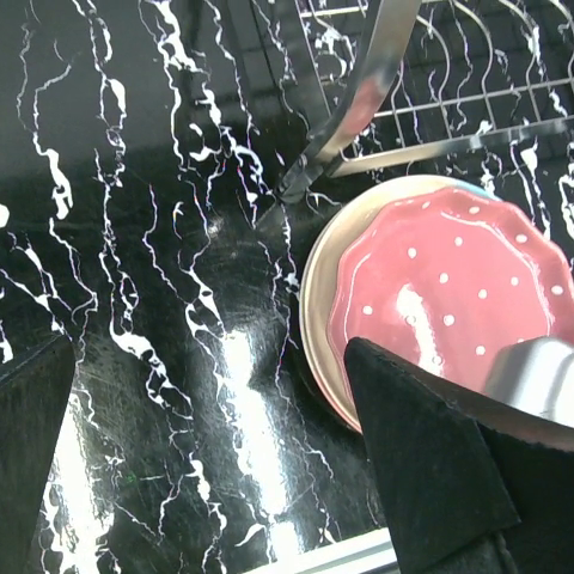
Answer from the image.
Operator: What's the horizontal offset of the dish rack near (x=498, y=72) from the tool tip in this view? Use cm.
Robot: 24 cm right
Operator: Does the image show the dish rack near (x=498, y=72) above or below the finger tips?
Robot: Above
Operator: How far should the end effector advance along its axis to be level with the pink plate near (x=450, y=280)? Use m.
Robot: 0.15 m
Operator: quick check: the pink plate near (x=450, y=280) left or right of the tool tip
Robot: Right
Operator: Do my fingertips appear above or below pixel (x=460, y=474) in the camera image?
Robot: Above
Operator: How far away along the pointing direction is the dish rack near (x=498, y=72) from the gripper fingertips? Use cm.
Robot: 33 cm
